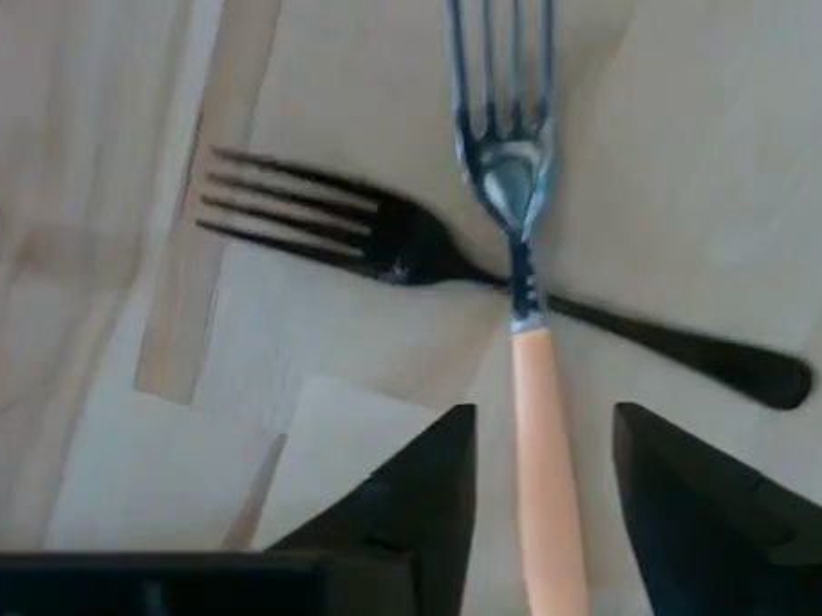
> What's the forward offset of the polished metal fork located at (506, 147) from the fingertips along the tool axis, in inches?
Approximately 2.2 in.
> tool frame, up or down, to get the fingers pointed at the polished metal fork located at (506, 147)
It's up in the gripper's frame.
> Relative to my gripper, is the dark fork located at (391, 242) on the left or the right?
It's left for the dark fork located at (391, 242).
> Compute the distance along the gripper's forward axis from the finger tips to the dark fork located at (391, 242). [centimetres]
Around 5.5 cm forward.
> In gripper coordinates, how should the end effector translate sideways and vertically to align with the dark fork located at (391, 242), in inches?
It's 1.5 in left and 1.0 in up in the gripper's frame.
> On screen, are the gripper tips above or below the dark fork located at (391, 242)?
In the picture, the gripper tips are below the dark fork located at (391, 242).
